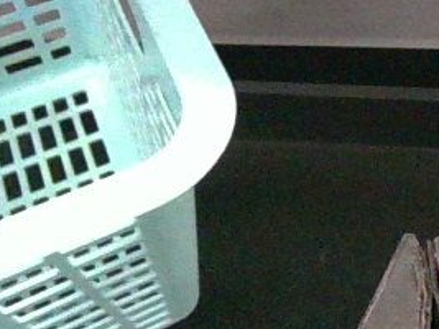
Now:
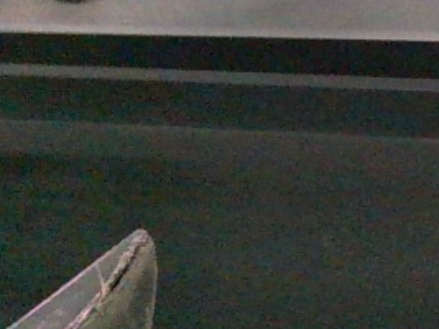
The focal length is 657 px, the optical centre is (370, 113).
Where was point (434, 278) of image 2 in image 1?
out of view
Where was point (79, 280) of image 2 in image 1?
on the gripper
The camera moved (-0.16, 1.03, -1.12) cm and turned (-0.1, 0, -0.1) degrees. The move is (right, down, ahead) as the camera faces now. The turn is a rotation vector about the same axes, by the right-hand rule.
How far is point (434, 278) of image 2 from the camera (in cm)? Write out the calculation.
In image 1: out of view, so can't triangulate
Depth by eye: about 61.3 cm
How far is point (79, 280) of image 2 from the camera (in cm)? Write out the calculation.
In image 1: it moves with the camera, so can't triangulate
Depth by eye: about 8.2 cm
